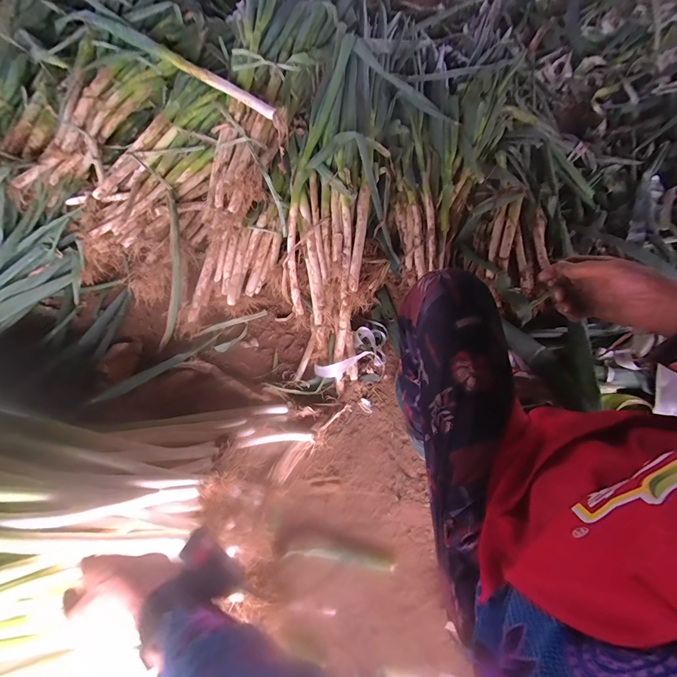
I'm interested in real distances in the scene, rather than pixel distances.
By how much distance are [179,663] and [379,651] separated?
1.739 feet

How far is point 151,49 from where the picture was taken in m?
0.95

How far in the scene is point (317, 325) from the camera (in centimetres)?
89.9

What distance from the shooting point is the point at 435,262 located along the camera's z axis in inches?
36.50

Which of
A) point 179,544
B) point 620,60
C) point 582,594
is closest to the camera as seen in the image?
point 582,594

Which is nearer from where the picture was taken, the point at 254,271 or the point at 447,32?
the point at 254,271

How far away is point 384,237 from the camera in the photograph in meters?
0.96

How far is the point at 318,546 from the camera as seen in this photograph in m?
0.72

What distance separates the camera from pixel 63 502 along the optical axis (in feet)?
1.92

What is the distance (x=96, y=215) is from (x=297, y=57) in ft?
2.16

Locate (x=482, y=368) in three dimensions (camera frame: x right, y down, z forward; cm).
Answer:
(17.6, 3.7, 42.1)

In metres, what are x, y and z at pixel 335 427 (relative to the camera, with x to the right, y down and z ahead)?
(-0.008, 0.214, 0.834)

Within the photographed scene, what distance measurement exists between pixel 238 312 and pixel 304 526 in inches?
21.03

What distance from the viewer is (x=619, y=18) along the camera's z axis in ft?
3.92

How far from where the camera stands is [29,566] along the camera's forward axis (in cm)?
53.0

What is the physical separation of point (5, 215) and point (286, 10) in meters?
0.90

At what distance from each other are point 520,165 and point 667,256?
476 millimetres

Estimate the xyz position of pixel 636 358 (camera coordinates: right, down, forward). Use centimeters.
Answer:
(66.0, 4.5, 76.3)

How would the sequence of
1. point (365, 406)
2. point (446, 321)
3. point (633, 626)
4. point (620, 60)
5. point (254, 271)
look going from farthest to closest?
1. point (620, 60)
2. point (254, 271)
3. point (365, 406)
4. point (446, 321)
5. point (633, 626)

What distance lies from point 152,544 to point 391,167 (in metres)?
1.02

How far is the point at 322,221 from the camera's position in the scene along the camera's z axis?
0.90 m

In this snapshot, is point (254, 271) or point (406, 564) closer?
point (406, 564)

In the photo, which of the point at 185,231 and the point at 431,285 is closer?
the point at 431,285
